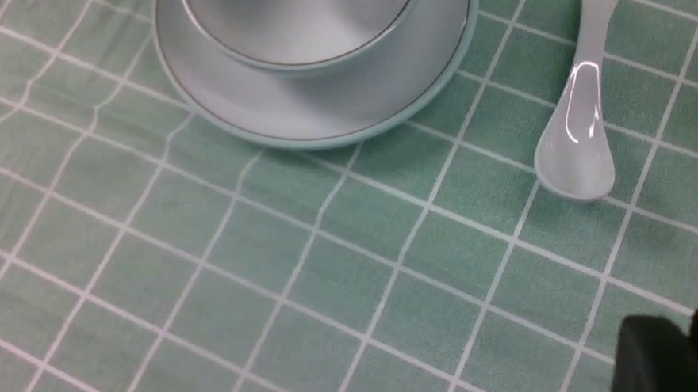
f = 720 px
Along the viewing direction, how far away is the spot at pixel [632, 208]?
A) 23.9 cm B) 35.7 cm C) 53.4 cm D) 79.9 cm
B
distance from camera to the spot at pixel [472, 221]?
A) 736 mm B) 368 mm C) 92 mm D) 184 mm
B
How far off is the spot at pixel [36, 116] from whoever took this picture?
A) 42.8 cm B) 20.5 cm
A
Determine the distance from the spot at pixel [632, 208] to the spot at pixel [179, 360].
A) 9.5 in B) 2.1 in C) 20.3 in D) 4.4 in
A
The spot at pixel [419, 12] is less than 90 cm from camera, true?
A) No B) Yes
B
